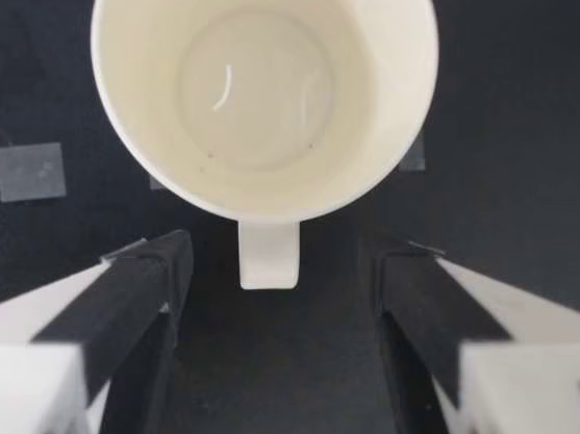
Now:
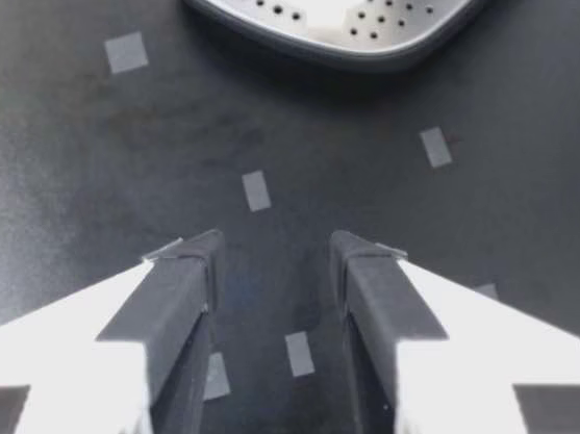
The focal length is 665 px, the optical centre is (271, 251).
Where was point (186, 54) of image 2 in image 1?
out of view
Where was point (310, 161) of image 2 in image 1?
out of view
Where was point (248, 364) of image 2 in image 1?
[94, 164]
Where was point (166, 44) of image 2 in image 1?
out of view
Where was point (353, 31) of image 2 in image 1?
out of view
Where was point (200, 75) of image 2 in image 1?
out of view
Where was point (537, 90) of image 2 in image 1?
out of view
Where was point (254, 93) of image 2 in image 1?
out of view
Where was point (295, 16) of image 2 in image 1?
out of view
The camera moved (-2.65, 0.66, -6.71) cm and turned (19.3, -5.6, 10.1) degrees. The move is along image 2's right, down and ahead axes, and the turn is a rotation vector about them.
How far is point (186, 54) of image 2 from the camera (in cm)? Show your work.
Match in image 1: out of view, so can't triangulate
Depth by eye ≈ 33.3 cm
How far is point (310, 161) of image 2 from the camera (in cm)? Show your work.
Match in image 1: out of view, so can't triangulate
Depth by eye ≈ 32.0 cm
